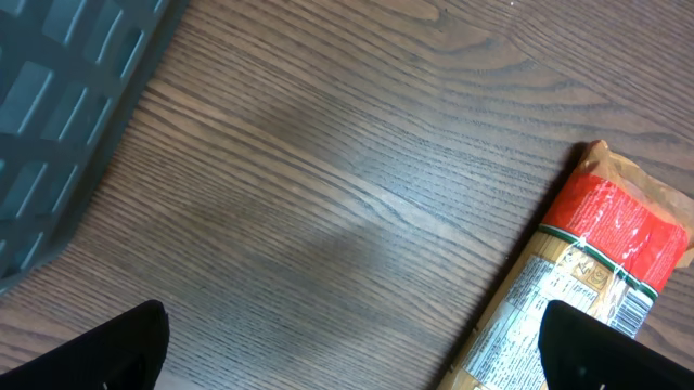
- Q: lateral offset of the barcode seen at x=634, y=307 from the end effector's fingertips.
[a] left: 0.171 m
[b] right: 0.171 m
- b
- Measured only along the gripper's pointing direction, how far away from the fingertips is the barcode seen at x=634, y=307?
[a] 0.130 m
[b] 0.196 m
[c] 0.087 m
- c
